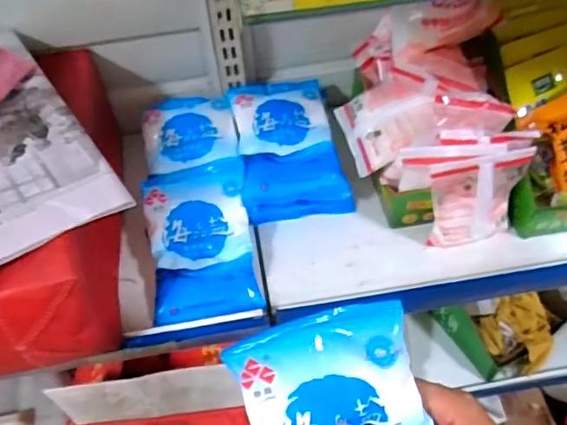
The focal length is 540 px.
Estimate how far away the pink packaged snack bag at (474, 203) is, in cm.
54.8
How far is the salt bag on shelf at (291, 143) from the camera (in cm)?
64.0
